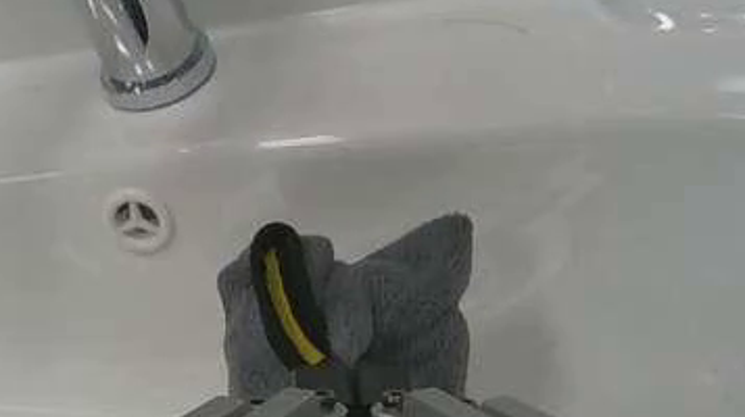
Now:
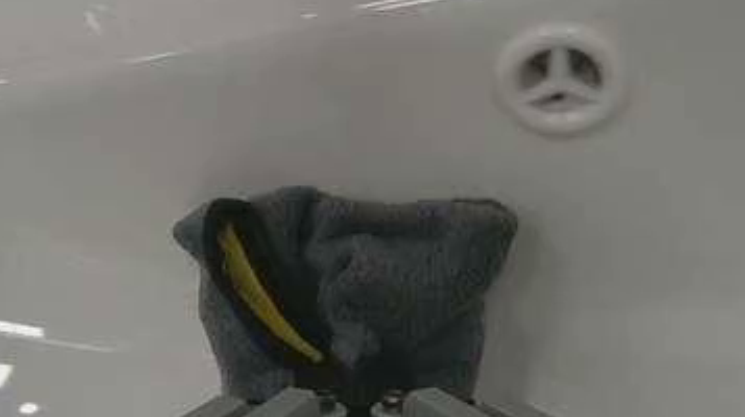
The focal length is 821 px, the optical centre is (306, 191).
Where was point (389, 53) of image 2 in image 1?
[51, 197]
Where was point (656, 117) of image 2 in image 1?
[196, 239]
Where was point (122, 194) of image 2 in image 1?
out of view
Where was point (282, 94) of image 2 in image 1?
out of view
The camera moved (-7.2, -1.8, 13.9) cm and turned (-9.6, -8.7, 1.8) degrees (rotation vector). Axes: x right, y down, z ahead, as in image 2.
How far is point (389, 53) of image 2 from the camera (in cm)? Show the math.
Match in image 1: (51, 197)
Lens distortion: small
Corrected for the turn = (51, 197) rotated by (9.6, 8.7, -1.8) degrees = (179, 66)
Parallax in x = 179 - 389 = -210 px
Pixels from centre = 179 - 306 = -127 px
Depth = (focal length * move right - pixels from centre * move ahead) / parallax = (821 * (-7.2) - (-127) * 13.9) / (-210) = (-5911.2 - (-1765.3)) / (-210) = -4145.9 / (-210) = 19.7 cm
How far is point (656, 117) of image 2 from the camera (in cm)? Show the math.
Match in image 1: (196, 239)
Lens distortion: small
Corrected for the turn = (196, 239) rotated by (9.6, 8.7, -1.8) degrees = (321, 102)
Parallax in x = 321 - 656 = -335 px
Pixels from centre = 321 - 306 = 15 px
Depth = (focal length * move right - pixels from centre * move ahead) / parallax = (821 * (-7.2) - 15 * 13.9) / (-335) = (-5911.2 - 208.5) / (-335) = -6119.7 / (-335) = 18.3 cm
